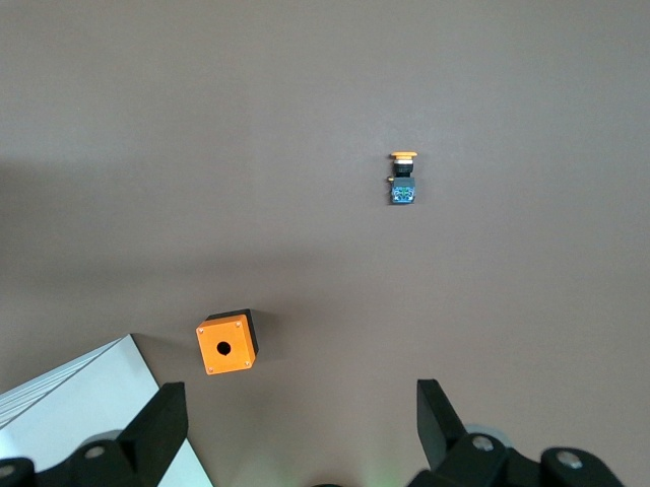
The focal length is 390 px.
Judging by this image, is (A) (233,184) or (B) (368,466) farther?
(B) (368,466)

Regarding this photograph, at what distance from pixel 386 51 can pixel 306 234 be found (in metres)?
0.306

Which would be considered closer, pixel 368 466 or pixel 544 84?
pixel 544 84

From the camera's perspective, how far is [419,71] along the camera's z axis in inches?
23.37

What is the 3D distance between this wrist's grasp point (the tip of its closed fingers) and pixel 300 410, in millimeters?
564

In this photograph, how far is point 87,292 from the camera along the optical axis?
65.5cm

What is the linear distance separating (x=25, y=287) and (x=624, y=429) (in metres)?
1.049

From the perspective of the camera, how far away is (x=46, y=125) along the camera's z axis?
2.025 feet

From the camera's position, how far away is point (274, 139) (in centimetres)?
61.4

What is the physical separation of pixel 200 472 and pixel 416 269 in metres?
0.518

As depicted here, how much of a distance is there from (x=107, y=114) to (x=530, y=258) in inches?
28.07

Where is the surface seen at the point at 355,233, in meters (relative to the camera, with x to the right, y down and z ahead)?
(0.046, -0.018, 0.633)

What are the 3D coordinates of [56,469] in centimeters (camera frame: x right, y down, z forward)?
(-7.4, 6.1, 10.6)

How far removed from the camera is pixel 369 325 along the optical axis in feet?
2.146

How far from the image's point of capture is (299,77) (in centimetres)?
59.9

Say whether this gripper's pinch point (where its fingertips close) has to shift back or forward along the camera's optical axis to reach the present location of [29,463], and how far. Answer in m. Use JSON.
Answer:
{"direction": "back", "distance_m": 0.064}

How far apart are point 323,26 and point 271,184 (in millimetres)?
249

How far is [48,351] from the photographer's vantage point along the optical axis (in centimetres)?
67.1

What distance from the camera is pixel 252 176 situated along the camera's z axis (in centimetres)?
62.3

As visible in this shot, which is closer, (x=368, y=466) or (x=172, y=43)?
(x=172, y=43)

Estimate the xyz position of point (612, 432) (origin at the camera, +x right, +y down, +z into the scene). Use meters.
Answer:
(0.494, 0.325, 0.673)

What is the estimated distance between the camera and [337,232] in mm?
633

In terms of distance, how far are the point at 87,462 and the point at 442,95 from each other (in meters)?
0.621

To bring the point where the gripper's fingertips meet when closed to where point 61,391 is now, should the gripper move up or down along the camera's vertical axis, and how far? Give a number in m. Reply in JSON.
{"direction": "down", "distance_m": 0.119}

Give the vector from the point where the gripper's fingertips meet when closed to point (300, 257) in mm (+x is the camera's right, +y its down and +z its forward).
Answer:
(-33, -40, 476)
